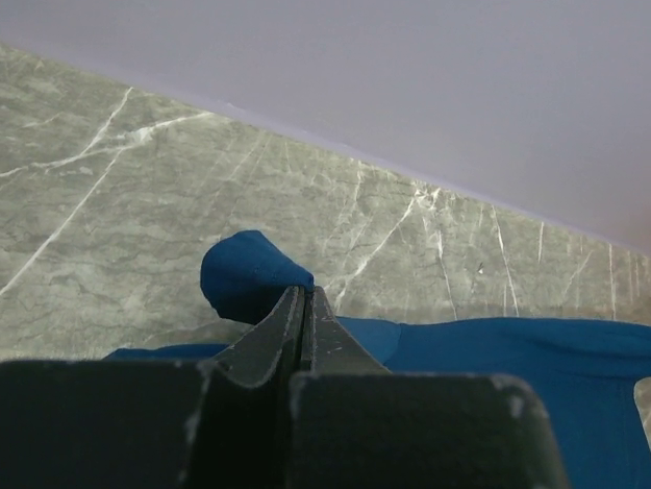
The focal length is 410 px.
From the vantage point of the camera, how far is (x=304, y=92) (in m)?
0.359

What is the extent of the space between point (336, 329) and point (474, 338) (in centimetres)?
34.8

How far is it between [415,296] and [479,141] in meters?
0.169

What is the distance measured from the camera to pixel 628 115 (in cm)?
36.3

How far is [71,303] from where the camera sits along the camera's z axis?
0.273 m

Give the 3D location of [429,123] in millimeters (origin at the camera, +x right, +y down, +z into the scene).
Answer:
(99, -115, 388)

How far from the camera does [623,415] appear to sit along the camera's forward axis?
474 millimetres

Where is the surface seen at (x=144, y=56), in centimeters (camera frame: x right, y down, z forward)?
(-14.8, -15.3, 33.0)

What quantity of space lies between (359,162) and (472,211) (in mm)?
157

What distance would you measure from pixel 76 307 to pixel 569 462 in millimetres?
483

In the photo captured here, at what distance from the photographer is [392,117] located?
383 millimetres

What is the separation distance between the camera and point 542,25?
28.6cm

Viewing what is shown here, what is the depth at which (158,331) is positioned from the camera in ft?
0.957

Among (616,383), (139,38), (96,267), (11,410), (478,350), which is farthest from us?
(616,383)

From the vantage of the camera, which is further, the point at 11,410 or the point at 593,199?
the point at 593,199

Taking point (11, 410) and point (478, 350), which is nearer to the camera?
point (11, 410)

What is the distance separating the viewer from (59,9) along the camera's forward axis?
0.963ft

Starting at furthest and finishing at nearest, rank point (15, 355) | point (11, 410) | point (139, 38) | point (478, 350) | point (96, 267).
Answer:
point (478, 350) → point (139, 38) → point (96, 267) → point (15, 355) → point (11, 410)

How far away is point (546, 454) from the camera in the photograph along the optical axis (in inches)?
1.17

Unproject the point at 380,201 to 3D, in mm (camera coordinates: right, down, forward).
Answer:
(58, -45, 427)

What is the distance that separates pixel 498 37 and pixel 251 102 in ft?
0.693

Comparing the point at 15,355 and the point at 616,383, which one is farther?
the point at 616,383

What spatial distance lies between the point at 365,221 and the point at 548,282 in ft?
0.883
